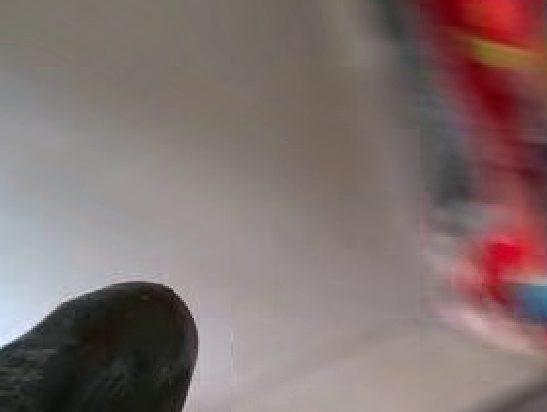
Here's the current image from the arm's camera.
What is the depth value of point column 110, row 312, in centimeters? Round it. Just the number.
8
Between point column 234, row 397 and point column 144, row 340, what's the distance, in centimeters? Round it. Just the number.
58
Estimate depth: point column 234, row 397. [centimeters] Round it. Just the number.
65
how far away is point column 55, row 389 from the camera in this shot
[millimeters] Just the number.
70
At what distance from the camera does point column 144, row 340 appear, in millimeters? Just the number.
88
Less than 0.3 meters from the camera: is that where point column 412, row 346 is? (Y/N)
N.
